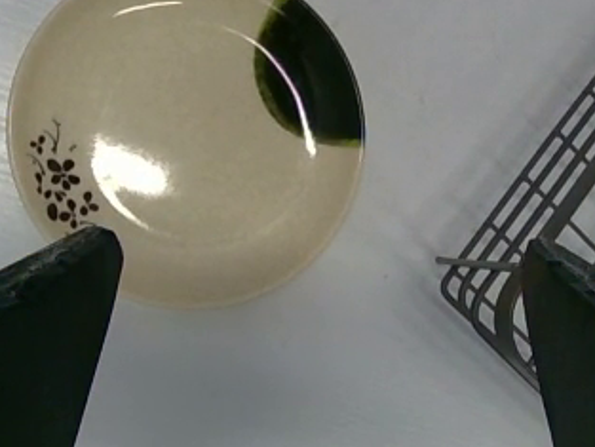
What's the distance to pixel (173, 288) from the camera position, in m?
0.33 meters.
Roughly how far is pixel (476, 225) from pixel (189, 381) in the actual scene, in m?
0.16 meters.
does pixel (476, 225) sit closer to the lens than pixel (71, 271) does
No.
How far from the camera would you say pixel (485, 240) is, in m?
0.38 meters.
